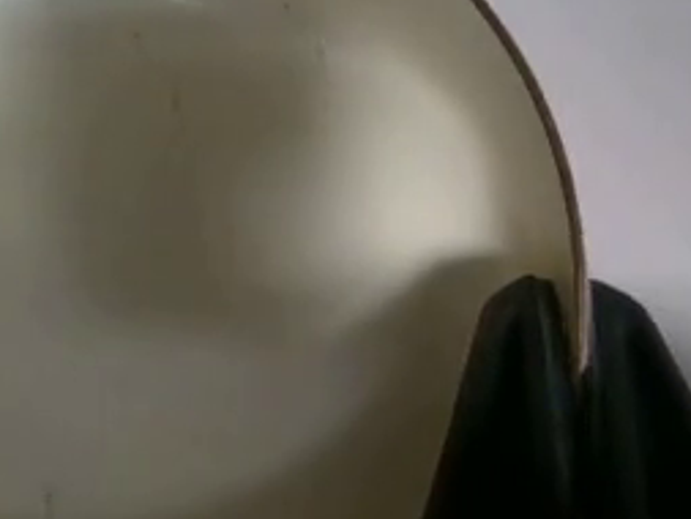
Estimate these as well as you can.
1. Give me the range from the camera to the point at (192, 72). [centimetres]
17.5
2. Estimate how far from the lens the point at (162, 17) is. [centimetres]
17.7
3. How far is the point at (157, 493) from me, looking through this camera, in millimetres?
160
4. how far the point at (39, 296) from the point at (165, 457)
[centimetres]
3.9
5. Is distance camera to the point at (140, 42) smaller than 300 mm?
Yes
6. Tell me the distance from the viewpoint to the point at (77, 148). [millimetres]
179
